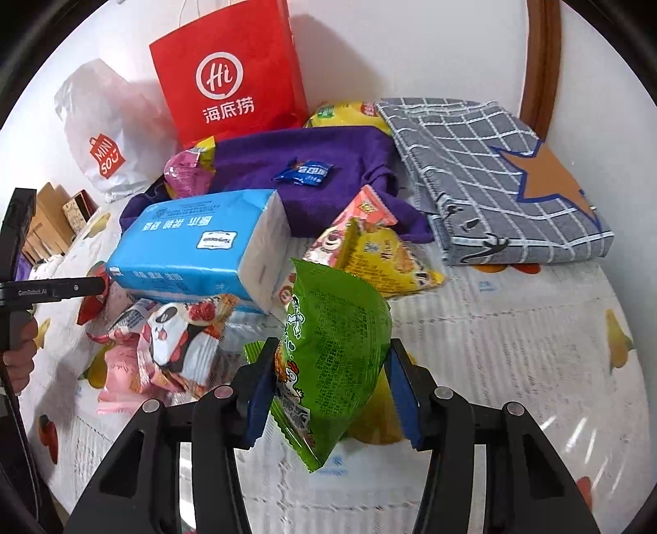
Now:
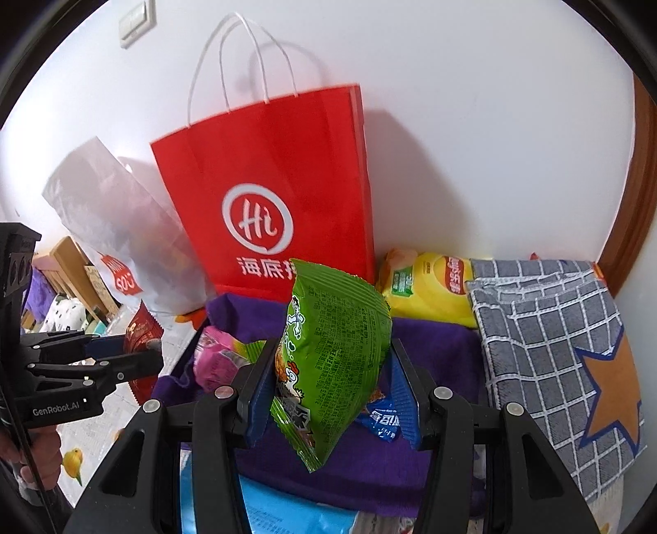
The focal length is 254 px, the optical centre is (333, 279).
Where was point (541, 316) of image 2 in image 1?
[449, 126]
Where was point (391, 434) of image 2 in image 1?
[318, 180]
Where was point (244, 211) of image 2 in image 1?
[211, 71]
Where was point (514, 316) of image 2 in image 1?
[422, 124]
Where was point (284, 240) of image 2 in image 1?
[237, 83]
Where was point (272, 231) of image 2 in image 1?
[229, 79]
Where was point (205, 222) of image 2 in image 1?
[182, 88]
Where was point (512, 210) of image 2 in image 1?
[414, 68]
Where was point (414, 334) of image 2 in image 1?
[335, 135]
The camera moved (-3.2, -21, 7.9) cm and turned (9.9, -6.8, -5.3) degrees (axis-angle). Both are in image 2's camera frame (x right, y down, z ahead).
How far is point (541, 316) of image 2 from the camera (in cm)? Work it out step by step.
In image 1: (449, 126)
Lens distortion: too large to triangulate
Depth by eye ≈ 24.1 cm
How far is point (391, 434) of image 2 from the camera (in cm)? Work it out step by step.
In image 1: (318, 180)
Lens distortion: too large to triangulate
Depth by eye ≈ 20.6 cm
